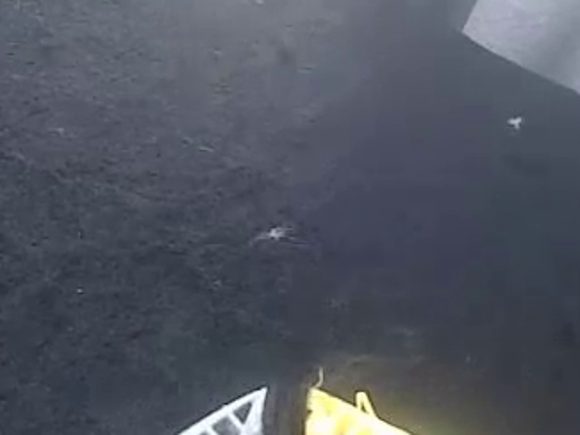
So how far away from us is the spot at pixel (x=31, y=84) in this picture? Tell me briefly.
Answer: The spot at pixel (x=31, y=84) sits about 12.1in away.
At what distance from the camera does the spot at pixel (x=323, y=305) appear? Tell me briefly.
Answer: About 10.4in.
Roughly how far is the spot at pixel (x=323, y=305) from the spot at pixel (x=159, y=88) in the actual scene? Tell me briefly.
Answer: Looks like 4.6in.
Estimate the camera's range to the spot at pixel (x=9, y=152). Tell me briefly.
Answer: It's 11.0in away.
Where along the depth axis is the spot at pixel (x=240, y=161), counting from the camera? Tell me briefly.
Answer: Looks like 12.0in.
